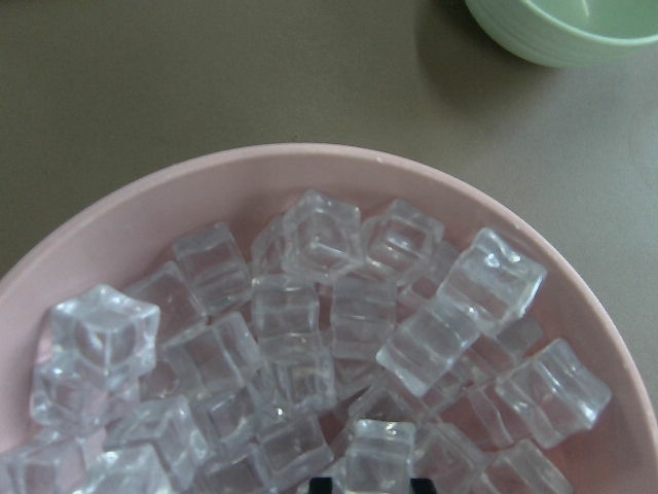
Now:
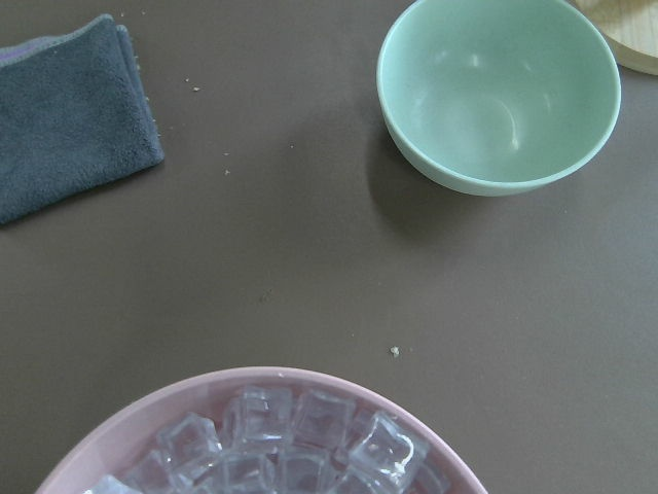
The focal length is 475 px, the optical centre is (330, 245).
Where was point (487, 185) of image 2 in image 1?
[579, 33]
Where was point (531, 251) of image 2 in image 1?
[577, 142]
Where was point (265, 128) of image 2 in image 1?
out of view
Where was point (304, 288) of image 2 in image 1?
[335, 141]
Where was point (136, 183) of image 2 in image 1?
out of view
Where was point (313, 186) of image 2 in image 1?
[353, 30]
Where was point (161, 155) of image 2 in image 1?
out of view
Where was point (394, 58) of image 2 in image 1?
out of view
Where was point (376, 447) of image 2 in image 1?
[484, 268]
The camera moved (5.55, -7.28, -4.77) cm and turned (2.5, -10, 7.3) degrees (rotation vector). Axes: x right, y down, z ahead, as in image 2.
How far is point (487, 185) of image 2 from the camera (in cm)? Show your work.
Same point in image 1: (579, 33)
Lens distortion: small
Without the rotation = (579, 33) rotated by (-2.5, 10, -7.3) degrees = (657, -2)
Shift in y = -2 - 185 = -187 px
Pixels from centre = -2 - 245 = -247 px
Depth = (focal length * move down - pixels from centre * move ahead) / shift = (475 * (-7.28) - (-247) * (-4.77)) / (-187) = (-3458 - 1178.19) / (-187) = -4636.19 / (-187) = 24.8 cm
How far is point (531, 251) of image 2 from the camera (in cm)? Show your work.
Same point in image 1: (577, 142)
Lens distortion: small
Without the rotation = (577, 142) rotated by (-2.5, 10, -7.3) degrees = (674, 114)
Shift in x = 674 - 531 = 143 px
Pixels from centre = 674 - 330 = 344 px
Depth = (focal length * move right - pixels from centre * move ahead) / shift = (475 * 5.55 - 344 * (-4.77)) / 143 = (2636.25 - (-1640.88)) / 143 = 4277.13 / 143 = 29.9 cm
